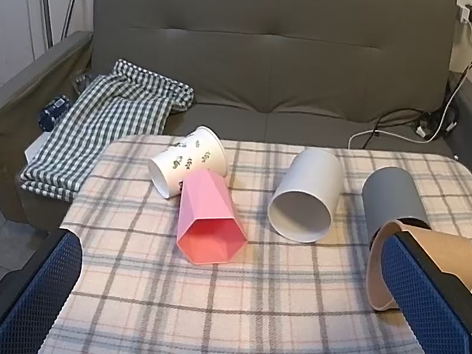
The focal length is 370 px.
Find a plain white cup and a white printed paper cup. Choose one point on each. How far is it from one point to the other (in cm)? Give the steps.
Plain white cup: at (301, 209), depth ≈ 41.3 cm
White printed paper cup: at (202, 149), depth ≈ 43.2 cm
Gap in the image plane ≈ 13.5 cm
Depth gap = 43.2 − 41.3 = 1.9 cm
Total distance = √(gap in the image plane² + depth gap²) = √(13.5² + 1.9²) = 13.6 cm
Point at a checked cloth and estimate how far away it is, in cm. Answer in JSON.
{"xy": [272, 338], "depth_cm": 28.0}
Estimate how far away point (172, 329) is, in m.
0.28
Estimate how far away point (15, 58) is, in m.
1.33
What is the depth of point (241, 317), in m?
0.30
